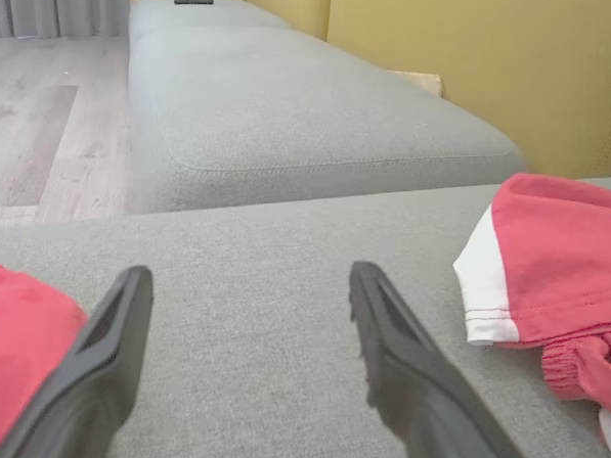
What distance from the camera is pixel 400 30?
1.209m

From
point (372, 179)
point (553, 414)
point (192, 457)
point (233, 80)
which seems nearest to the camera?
point (192, 457)

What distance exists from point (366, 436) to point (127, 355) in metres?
0.178

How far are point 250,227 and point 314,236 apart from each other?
55 mm

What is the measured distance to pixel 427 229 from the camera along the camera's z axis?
417 millimetres

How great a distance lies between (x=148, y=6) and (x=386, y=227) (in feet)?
6.316

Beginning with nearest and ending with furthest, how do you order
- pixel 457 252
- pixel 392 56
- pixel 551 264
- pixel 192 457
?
pixel 192 457 → pixel 551 264 → pixel 457 252 → pixel 392 56

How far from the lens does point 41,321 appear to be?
19.9 centimetres

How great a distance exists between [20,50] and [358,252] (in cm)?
318.3

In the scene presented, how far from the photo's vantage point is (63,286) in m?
0.308

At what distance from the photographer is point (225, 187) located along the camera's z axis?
620mm

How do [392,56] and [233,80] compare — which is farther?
[392,56]

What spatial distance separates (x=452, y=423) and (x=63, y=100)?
2217mm

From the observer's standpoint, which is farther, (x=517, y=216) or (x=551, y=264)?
(x=517, y=216)

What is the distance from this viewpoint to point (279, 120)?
714 mm

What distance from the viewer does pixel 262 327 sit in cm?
28.8

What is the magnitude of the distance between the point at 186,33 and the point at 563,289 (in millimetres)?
1283

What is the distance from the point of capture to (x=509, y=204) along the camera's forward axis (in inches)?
12.35

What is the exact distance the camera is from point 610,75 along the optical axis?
0.711 metres

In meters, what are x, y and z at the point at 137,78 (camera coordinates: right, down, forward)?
(-0.390, -0.353, 1.131)

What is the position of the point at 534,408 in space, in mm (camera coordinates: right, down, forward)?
(112, 89, 256)

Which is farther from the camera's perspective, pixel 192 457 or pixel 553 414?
pixel 553 414

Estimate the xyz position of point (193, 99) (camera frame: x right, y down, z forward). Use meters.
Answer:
(-0.179, -0.209, 0.793)
